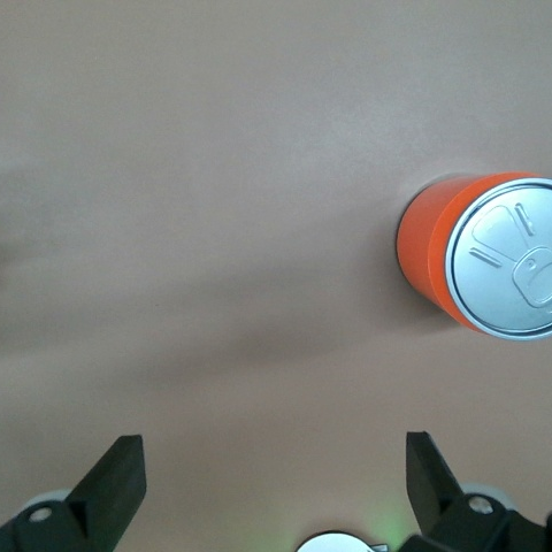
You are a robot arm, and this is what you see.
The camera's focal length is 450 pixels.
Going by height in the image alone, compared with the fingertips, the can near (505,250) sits higher.
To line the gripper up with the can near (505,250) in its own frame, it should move 0.21 m to the right and 0.05 m up.
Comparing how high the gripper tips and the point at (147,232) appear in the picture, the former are lower.
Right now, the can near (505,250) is 0.36 m from the gripper tips.
